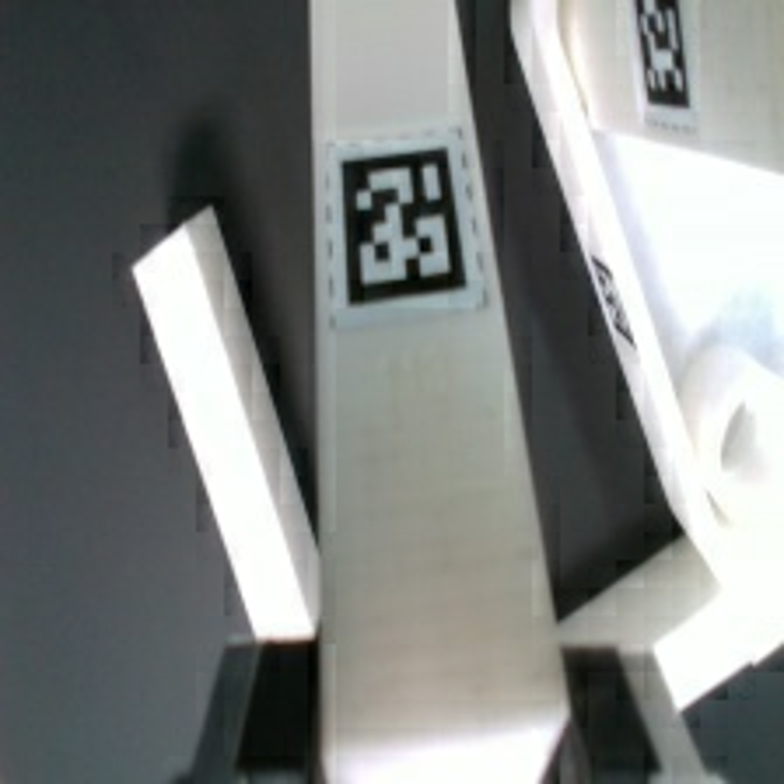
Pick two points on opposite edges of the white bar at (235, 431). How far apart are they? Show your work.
True size ≈ 3.1 cm
Endpoints: (195, 445), (274, 418)
Size in the image = sqrt((274 - 195)^2 + (445 - 418)^2) = 83 px
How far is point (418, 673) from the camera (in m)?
0.07
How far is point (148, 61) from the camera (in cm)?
20.1
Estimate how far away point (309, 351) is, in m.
0.22
